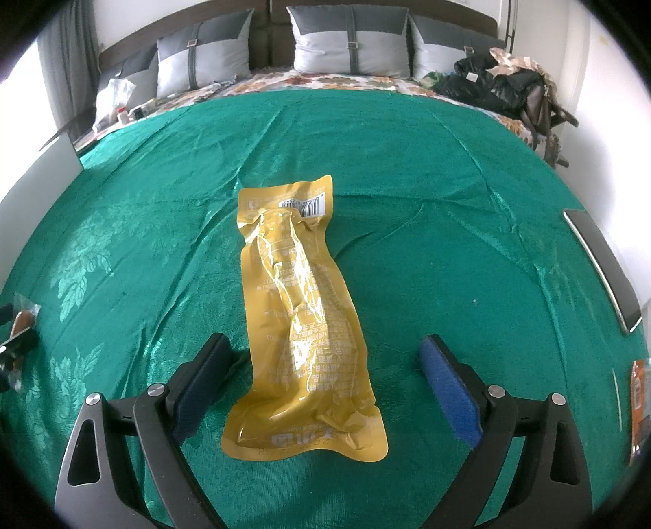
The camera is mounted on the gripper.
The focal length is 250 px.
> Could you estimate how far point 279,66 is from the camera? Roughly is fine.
38 in
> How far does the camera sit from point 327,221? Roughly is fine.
6 in
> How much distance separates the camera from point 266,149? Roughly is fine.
9 in
